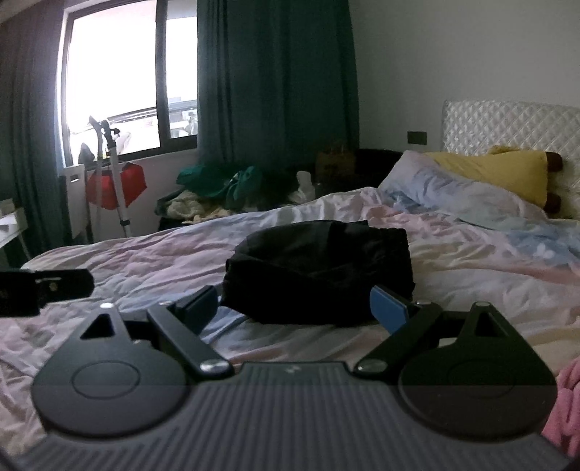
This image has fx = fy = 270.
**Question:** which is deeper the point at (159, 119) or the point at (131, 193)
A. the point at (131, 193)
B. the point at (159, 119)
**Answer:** B

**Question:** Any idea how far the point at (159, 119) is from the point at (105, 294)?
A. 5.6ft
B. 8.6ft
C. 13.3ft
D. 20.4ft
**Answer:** A

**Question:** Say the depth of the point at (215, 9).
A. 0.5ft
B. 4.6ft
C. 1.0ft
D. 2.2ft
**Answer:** B

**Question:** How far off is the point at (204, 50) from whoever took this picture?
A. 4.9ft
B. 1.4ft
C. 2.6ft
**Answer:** A

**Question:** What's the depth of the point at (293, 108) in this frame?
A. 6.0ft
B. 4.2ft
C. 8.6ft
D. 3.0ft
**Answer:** A

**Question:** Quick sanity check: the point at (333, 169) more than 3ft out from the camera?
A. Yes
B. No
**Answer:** A

